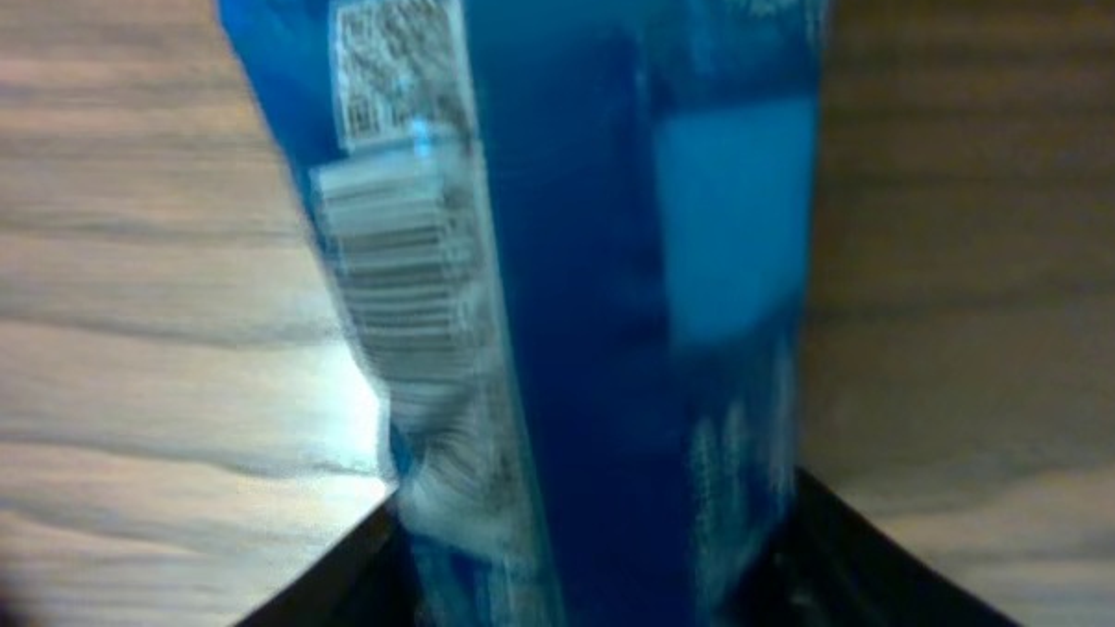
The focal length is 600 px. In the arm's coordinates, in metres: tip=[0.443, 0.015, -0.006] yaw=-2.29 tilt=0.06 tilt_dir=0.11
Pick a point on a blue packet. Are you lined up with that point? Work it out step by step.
Blue packet: at (540, 119)
Spot straight below the gripper: (586, 489)
Error right in the picture ≈ -0.002 m
Error up in the picture ≈ 0.062 m
Picture right, in the arm's axes = (cos(yaw), sin(yaw)) = (cos(-2.29), sin(-2.29)) = (-0.659, -0.752)
Picture up, in the arm's axes = (-sin(yaw), cos(yaw)) = (0.752, -0.659)
Move = error right × picture right + error up × picture up = -0.002 × (-0.659, -0.752) + 0.062 × (0.752, -0.659) = (0.048, -0.039) m
Target = tip + move = (0.443, 0.015) + (0.048, -0.039) = (0.491, -0.024) m
Distance to move = √(0.048² + (-0.039)²) = 0.062 m
Lined up (within 0.02 m)? 0.062 ≥ 0.02, so no
